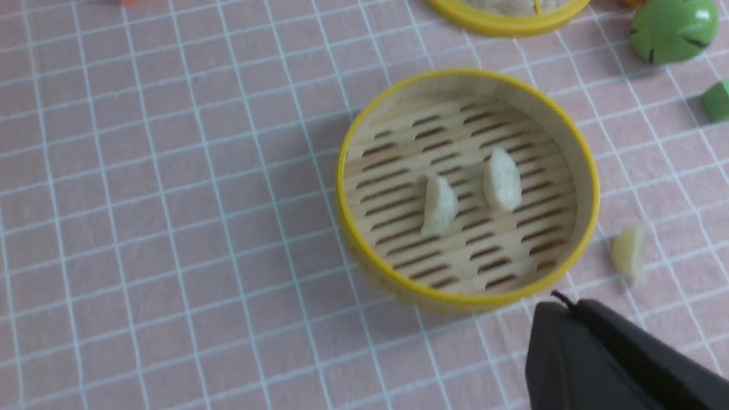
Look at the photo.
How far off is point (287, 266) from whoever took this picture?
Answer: 18.5 in
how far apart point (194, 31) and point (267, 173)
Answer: 7.2 in
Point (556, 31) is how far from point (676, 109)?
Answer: 5.7 in
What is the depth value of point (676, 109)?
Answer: 20.7 in
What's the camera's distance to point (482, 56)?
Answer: 21.0 in
